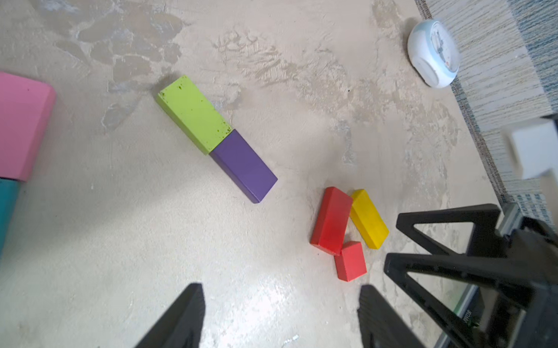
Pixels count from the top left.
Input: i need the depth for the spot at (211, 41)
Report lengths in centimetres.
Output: 24.8
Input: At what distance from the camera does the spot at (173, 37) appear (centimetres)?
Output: 23.0
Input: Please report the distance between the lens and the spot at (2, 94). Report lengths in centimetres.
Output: 15.9
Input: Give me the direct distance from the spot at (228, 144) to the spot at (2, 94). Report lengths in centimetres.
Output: 14.4
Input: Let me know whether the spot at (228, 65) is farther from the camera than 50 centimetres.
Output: No
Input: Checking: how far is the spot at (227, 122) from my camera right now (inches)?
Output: 8.9
